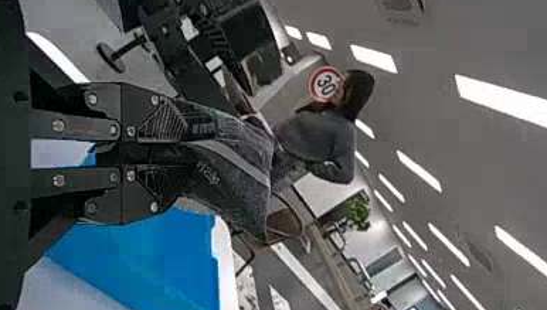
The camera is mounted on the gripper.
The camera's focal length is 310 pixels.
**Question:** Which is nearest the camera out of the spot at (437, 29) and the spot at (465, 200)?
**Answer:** The spot at (437, 29).

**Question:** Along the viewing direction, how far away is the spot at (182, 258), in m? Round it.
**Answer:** 0.5 m.

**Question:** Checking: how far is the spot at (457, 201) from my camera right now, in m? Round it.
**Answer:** 4.3 m.

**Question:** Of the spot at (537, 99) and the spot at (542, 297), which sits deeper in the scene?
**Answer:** The spot at (542, 297).

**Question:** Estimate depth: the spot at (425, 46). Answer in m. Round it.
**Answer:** 3.0 m.

